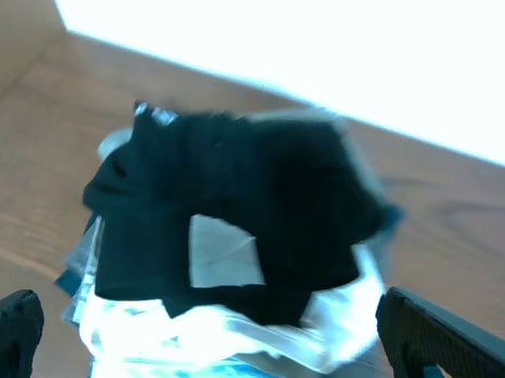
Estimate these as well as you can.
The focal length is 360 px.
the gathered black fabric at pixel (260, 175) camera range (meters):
0.301
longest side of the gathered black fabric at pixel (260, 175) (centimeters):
24.2
